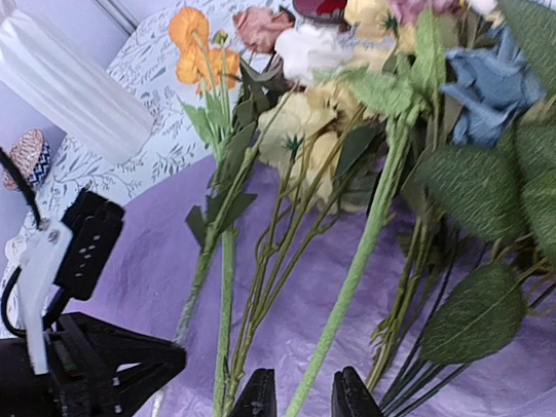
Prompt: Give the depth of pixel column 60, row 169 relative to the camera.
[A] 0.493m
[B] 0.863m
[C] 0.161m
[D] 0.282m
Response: [A] 0.493m

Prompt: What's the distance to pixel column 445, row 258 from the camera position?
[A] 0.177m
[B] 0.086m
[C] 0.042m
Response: [A] 0.177m

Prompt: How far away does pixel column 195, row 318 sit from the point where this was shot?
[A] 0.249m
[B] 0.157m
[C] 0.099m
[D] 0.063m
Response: [A] 0.249m

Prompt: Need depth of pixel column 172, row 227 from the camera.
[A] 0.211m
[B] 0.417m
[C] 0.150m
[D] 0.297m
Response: [D] 0.297m

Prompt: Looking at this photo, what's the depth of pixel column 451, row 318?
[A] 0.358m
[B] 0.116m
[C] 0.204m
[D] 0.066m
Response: [B] 0.116m

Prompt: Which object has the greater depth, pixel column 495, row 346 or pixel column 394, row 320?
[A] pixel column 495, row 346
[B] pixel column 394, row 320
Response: [B] pixel column 394, row 320

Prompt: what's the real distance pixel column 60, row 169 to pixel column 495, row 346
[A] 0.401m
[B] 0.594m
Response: [B] 0.594m

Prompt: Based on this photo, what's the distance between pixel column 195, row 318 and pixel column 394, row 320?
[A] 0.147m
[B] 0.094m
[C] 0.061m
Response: [A] 0.147m

